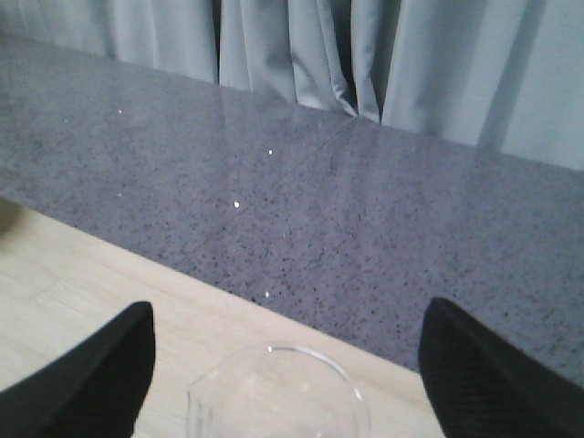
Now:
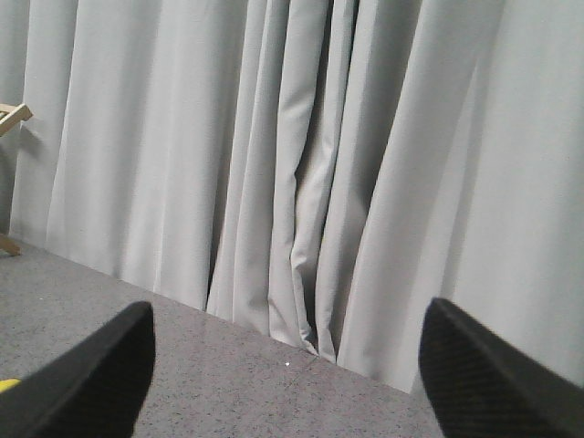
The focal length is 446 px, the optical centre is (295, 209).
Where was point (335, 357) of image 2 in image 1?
[379, 114]
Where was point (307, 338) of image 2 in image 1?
[342, 96]
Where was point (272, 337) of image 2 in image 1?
[300, 102]
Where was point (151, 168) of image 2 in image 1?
out of view
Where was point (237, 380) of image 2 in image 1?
[259, 142]
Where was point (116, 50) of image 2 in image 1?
out of view
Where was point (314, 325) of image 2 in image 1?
[351, 78]
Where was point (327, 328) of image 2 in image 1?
[367, 76]
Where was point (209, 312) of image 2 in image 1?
[222, 83]
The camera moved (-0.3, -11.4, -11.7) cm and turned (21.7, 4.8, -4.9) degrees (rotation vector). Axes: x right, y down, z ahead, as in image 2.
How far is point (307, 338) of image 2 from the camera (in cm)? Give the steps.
Match in image 1: (342, 96)
Lens distortion: small
Corrected for the turn = (342, 96) rotated by (-21.7, -4.8, 4.9) degrees = (306, 270)
Disparity in y = 270 - 338 = -68 px
Pixels from centre = 270 - 209 = 61 px
Depth = (focal length * move down - pixels from centre * move ahead) / disparity = (446 * (-11.4) - 61 * (-11.7)) / (-68) = (-5084.4 - (-713.7)) / (-68) = -4370.7 / (-68) = 64.3 cm
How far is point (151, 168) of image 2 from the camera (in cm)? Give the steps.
Match in image 1: out of view, so can't triangulate
Estimated depth ~ 79.1 cm
